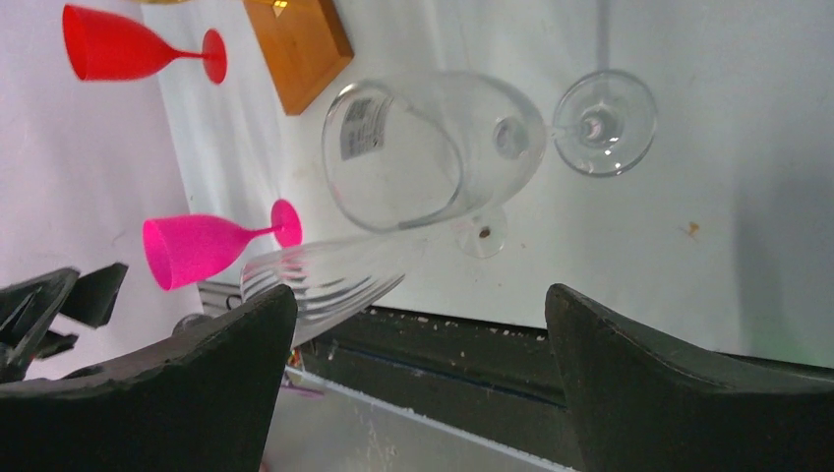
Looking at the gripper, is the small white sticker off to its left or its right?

left

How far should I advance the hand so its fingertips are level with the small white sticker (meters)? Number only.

0.037

